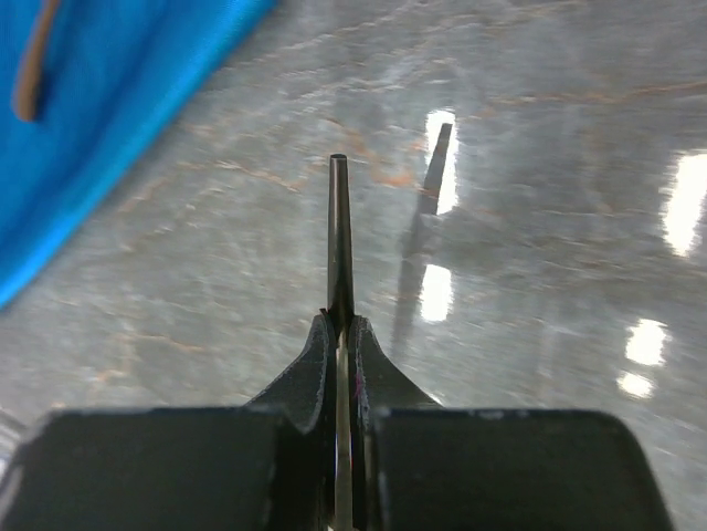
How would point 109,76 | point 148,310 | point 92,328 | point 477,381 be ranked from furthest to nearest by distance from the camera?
point 92,328, point 148,310, point 109,76, point 477,381

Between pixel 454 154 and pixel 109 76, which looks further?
pixel 109 76

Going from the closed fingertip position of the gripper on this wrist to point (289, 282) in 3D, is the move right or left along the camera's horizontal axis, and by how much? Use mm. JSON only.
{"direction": "left", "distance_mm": 28}

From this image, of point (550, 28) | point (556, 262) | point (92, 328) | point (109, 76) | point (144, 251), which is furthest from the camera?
point (92, 328)

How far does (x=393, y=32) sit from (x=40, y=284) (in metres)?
0.33

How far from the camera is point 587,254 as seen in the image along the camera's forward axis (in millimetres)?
146

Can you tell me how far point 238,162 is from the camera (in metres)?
0.20

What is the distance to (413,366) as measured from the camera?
19.6cm

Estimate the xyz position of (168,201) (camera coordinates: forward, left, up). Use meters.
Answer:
(0.230, 0.098, 0.035)

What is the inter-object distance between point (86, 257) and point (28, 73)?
0.11 m

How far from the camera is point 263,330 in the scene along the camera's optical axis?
0.23 meters

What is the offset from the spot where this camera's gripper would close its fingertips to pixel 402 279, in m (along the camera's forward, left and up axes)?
(0.033, -0.023, 0.015)

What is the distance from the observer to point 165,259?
9.77 inches

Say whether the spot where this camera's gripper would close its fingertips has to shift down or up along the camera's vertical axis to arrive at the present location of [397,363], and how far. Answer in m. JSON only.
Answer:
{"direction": "down", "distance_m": 0.024}

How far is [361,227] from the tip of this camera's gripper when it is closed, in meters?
0.05

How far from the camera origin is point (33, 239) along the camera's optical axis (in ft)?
0.95

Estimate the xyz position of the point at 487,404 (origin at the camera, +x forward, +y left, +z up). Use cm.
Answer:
(18.5, -5.9, -5.9)

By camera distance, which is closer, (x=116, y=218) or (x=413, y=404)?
(x=413, y=404)

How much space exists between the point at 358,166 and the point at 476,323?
7.9 cm

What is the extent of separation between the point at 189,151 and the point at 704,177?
0.20 meters

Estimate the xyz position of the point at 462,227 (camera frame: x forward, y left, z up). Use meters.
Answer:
(0.162, -0.042, 0.015)

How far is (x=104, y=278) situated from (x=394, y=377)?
0.26m

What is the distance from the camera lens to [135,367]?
308 mm

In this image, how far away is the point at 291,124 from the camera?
179 mm

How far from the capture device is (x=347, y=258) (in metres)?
0.13

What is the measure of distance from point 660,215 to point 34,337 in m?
0.44
